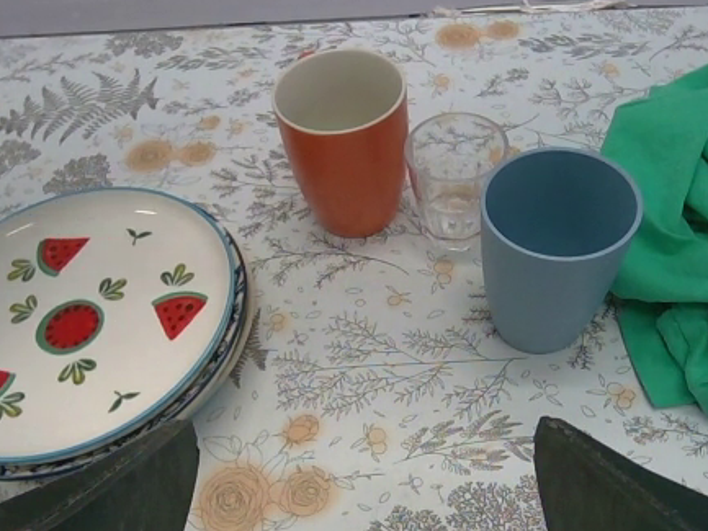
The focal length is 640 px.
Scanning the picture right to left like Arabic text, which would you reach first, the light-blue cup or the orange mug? the light-blue cup
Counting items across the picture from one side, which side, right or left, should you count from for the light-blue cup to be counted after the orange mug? left
